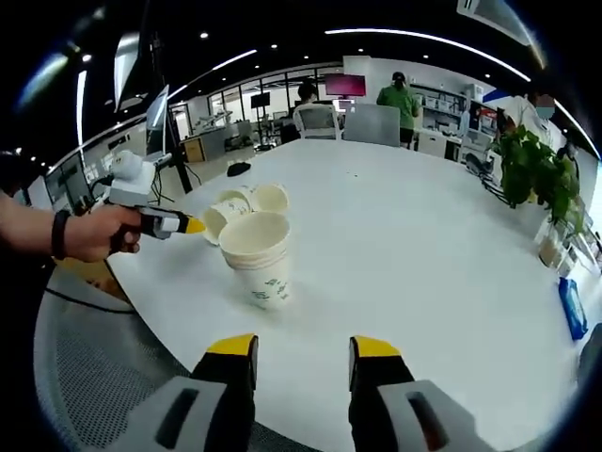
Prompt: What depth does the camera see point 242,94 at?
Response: 461.5 centimetres

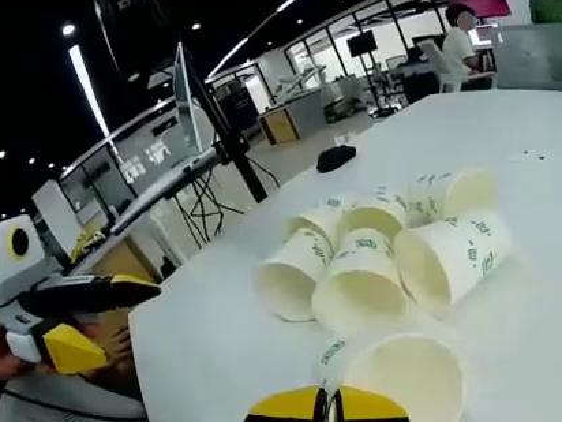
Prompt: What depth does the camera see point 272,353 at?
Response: 25.1 centimetres

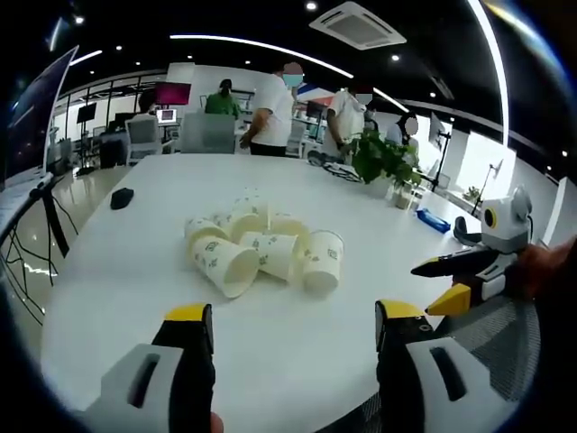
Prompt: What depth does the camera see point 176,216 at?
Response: 38.7 centimetres

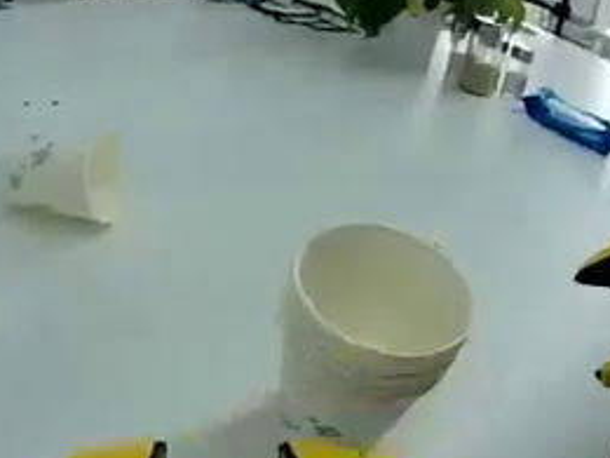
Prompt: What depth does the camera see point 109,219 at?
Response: 34.9 centimetres

